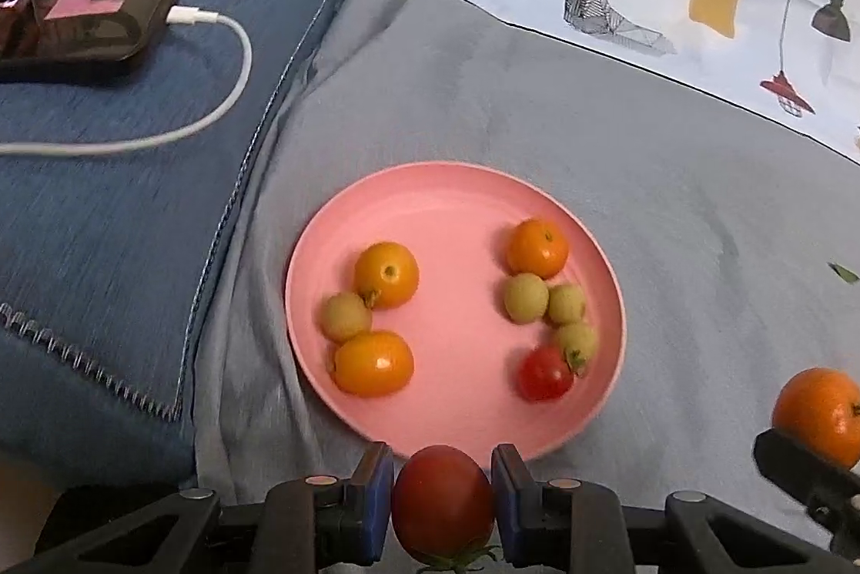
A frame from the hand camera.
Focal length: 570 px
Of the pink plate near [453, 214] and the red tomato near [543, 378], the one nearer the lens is the red tomato.
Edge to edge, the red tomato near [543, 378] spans 0.031 m.
